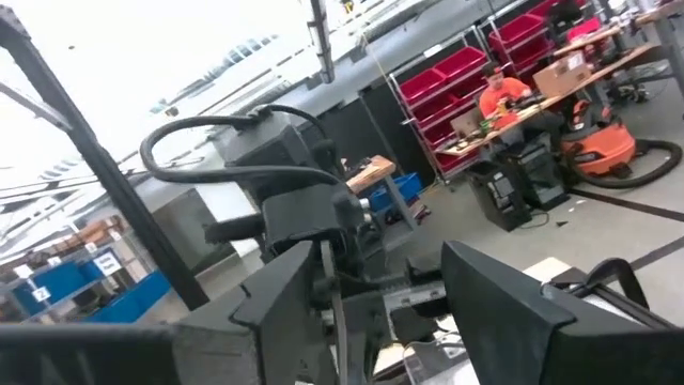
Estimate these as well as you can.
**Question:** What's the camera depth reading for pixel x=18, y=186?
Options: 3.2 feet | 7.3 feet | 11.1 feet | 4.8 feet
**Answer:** 11.1 feet

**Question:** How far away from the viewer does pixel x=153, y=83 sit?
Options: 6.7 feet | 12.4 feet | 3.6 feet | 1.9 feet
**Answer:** 12.4 feet

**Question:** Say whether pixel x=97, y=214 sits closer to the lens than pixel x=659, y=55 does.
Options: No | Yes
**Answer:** No

